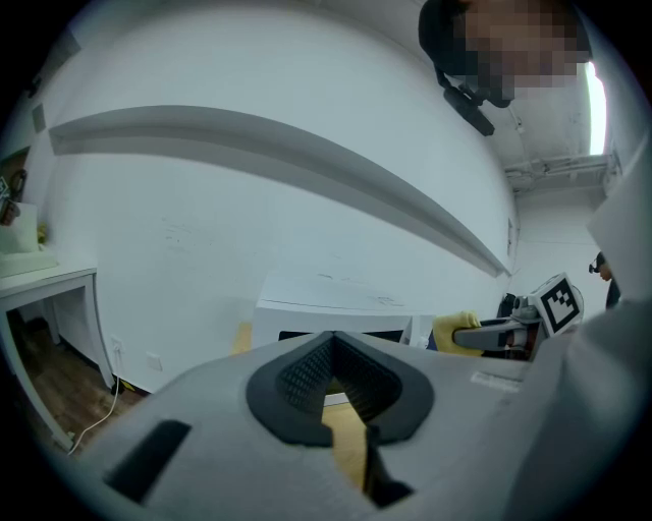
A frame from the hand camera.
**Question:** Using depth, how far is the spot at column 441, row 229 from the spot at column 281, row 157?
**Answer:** That's roughly 43.8 inches.

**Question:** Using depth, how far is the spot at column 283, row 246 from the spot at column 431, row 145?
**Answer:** That's roughly 38.1 inches.

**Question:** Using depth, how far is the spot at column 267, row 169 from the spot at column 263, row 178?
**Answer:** That's roughly 1.7 inches.

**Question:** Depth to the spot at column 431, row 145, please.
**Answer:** Maybe 25.8 inches.

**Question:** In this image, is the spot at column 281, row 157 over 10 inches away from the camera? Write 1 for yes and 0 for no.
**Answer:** 1

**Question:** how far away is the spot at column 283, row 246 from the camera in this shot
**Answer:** 24.1 inches.

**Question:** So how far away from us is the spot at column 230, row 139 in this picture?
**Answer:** It's 19.1 inches away.

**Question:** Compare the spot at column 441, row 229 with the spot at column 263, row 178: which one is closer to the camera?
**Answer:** The spot at column 263, row 178 sits closer.

